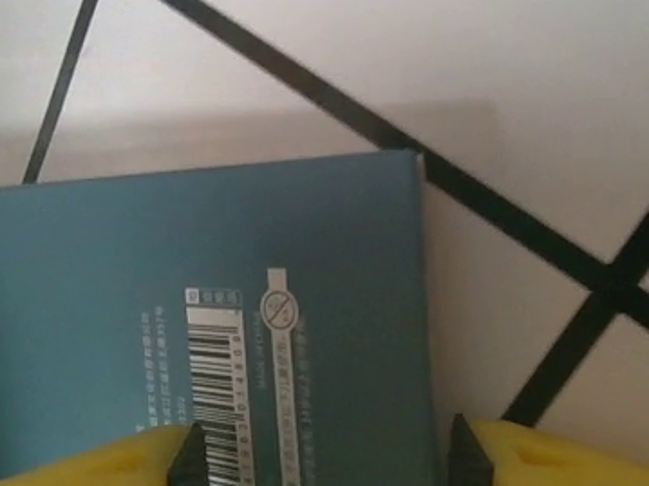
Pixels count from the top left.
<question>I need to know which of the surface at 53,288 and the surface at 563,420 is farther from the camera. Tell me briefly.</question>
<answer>That's the surface at 53,288.</answer>
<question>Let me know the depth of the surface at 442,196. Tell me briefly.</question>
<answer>Depth: 3.7 inches.</answer>
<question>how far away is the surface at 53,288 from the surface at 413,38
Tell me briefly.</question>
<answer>I'd say 2.7 inches.</answer>
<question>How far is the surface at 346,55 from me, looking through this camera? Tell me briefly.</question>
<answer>Looks like 3.9 inches.</answer>
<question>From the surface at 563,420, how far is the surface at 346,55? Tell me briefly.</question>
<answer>I get 2.2 inches.</answer>
